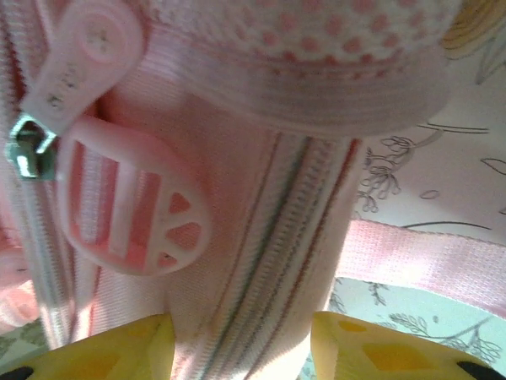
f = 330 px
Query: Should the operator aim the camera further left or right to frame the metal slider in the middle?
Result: left
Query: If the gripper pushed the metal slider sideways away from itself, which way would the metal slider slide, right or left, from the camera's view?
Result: left
